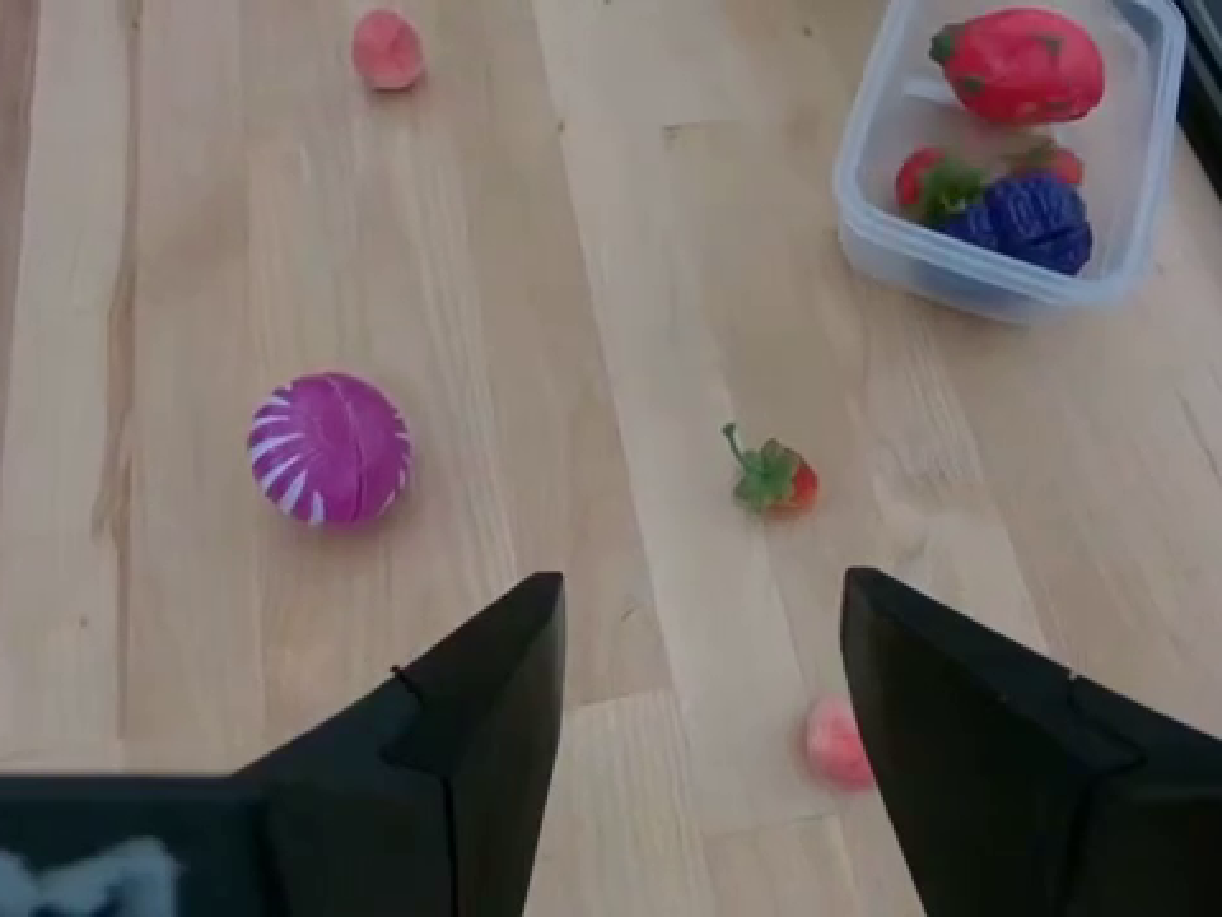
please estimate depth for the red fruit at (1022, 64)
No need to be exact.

approx. 35 centimeters

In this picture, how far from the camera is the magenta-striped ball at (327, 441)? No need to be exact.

approx. 28 centimeters

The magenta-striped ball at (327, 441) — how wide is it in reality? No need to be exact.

approx. 5 centimeters

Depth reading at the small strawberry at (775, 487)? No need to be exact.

approx. 31 centimeters

